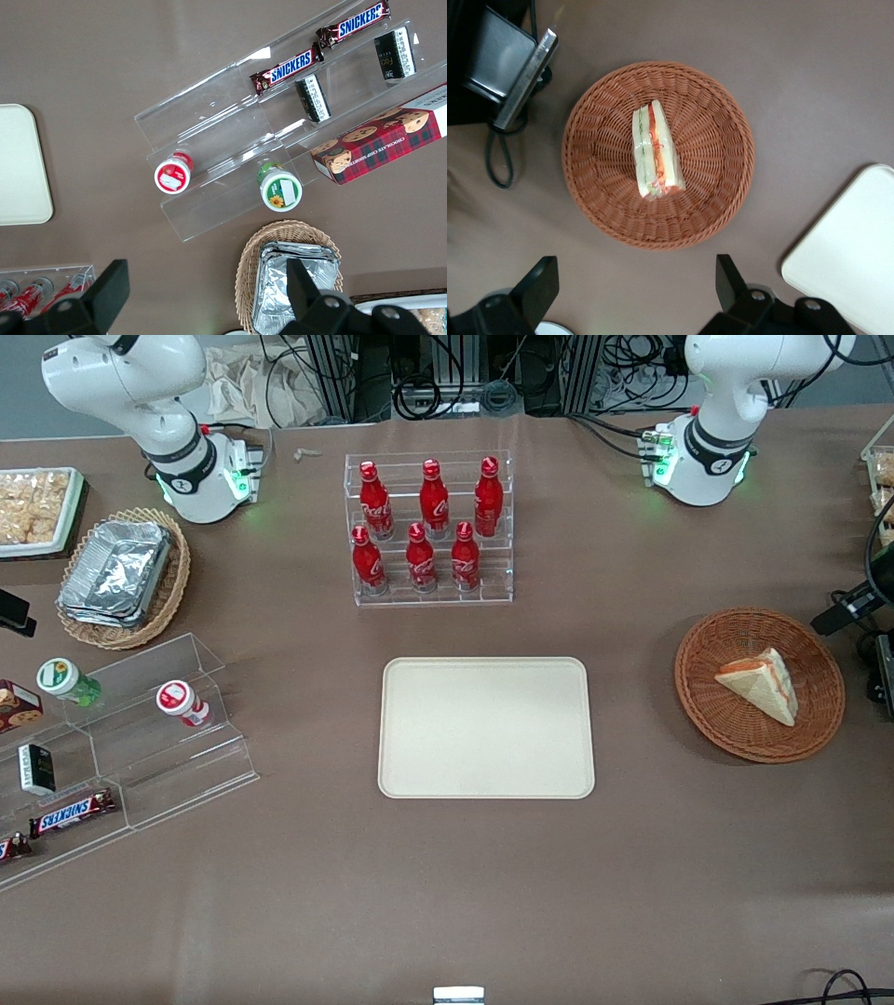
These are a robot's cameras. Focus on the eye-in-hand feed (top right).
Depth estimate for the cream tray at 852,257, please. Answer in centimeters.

About 49.4 centimeters from the camera.

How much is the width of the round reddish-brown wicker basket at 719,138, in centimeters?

It's about 29.1 centimeters across.

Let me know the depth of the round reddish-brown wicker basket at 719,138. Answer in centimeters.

44.2 centimeters.

